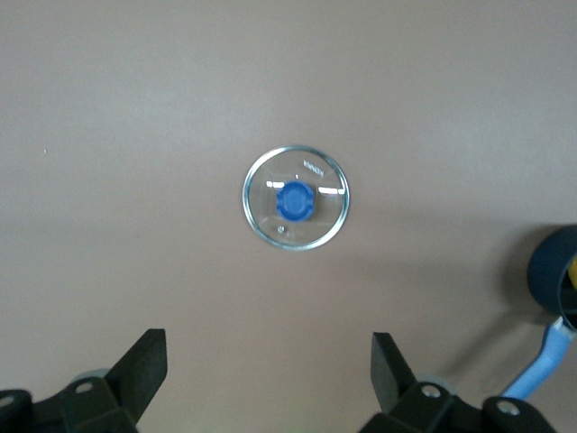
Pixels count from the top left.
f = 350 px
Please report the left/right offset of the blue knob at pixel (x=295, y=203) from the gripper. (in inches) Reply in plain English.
Estimate: 0.6 inches to the right.
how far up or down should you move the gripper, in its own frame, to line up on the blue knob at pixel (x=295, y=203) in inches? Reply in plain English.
Target offset 2.2 inches up.
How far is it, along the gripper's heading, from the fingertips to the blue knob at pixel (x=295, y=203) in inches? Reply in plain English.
13.2 inches along the approach axis.
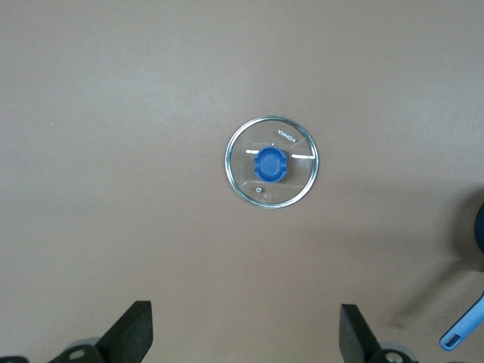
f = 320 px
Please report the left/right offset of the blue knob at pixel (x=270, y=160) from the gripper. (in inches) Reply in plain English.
Estimate: 0.6 inches to the right.
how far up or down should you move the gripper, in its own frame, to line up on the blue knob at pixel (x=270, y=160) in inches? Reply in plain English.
Target offset 3.8 inches up.
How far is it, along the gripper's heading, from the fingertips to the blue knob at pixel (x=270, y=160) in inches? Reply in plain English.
14.6 inches along the approach axis.
